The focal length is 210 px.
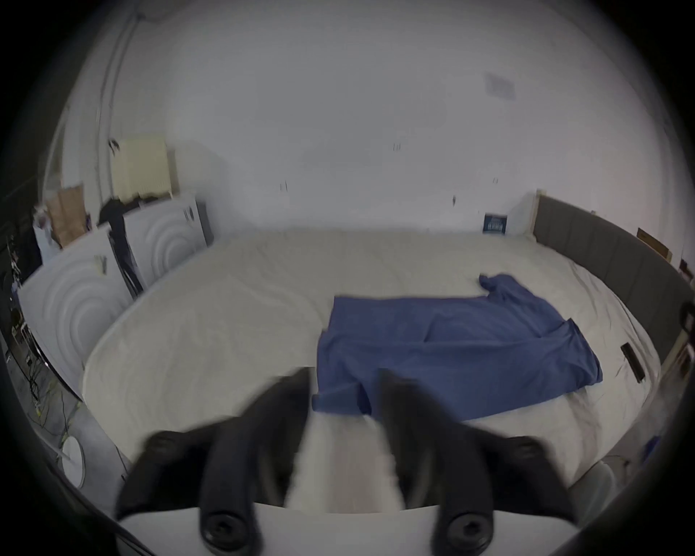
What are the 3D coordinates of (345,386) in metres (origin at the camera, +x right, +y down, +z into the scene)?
(-0.004, 0.170, 0.298)

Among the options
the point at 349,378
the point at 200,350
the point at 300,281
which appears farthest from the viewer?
the point at 300,281

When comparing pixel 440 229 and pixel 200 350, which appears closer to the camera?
pixel 200 350

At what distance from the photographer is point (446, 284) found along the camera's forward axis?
565mm

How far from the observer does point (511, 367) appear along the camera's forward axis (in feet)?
0.98

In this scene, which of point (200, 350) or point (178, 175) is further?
point (178, 175)

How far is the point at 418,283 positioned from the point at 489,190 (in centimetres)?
89.7

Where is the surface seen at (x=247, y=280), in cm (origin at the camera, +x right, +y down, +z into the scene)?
(-32.1, 0.4, 61.2)

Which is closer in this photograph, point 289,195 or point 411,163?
point 411,163

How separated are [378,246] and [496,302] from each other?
19.92 inches

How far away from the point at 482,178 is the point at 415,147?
43.2 centimetres

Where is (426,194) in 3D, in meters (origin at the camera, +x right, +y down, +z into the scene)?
(0.433, -0.463, 1.022)

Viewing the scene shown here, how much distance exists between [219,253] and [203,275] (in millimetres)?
205

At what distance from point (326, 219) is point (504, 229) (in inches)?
44.08

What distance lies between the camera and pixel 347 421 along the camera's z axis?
257mm

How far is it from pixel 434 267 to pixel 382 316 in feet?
1.07

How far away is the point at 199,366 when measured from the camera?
324mm

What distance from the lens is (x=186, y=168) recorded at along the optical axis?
102.6 centimetres

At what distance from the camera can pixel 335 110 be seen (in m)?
0.84

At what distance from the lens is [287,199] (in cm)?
110.8

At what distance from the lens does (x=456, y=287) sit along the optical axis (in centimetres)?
54.8

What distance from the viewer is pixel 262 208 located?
3.759 ft

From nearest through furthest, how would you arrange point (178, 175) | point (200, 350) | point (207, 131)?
point (200, 350) → point (207, 131) → point (178, 175)
